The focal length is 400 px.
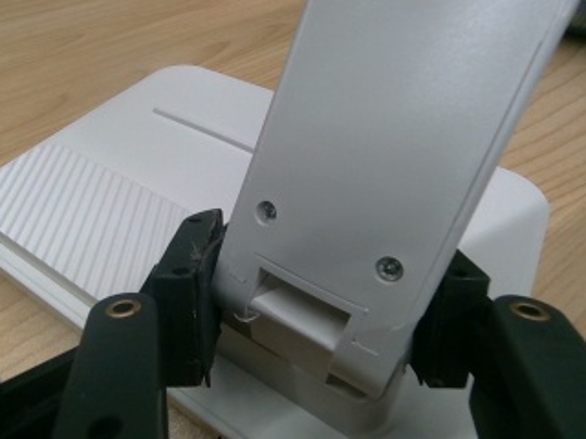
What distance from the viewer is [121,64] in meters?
0.212

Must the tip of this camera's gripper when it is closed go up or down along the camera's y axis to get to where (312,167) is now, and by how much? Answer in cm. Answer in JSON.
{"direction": "up", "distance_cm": 1.7}

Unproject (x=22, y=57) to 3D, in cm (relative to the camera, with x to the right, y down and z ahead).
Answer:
(-15.6, -9.4, 21.6)

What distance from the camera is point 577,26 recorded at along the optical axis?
22.5 centimetres

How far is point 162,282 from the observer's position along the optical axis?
7.1 centimetres

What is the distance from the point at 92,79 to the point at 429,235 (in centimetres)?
20.3

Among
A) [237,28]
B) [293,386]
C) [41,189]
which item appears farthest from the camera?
[237,28]

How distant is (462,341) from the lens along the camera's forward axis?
74mm

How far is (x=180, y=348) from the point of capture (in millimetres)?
73

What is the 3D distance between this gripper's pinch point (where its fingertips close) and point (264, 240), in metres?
0.040

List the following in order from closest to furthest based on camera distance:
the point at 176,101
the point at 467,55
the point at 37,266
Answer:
the point at 467,55, the point at 37,266, the point at 176,101

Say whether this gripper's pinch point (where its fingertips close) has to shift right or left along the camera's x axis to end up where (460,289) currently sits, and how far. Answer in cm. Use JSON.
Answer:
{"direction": "right", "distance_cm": 2.8}

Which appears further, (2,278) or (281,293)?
(2,278)

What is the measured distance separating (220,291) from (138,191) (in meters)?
0.072

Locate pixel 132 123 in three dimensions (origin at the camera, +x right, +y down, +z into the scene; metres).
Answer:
(-0.069, -0.041, 0.165)

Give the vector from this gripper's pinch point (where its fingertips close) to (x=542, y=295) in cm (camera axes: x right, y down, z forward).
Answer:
(7.2, 1.4, 0.7)

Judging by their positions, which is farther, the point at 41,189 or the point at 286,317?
the point at 41,189

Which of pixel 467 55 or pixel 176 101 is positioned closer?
pixel 467 55

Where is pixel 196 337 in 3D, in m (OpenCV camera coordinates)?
(-0.018, 0.022, 0.073)

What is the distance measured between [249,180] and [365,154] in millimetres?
21

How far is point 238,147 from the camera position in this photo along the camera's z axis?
6.18 inches

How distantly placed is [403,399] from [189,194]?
0.089 metres

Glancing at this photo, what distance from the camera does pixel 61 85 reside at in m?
0.199

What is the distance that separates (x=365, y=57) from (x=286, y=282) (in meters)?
0.043

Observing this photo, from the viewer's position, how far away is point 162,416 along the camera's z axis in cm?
4.6

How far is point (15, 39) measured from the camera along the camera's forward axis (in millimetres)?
230

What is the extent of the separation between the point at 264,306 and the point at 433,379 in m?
0.034
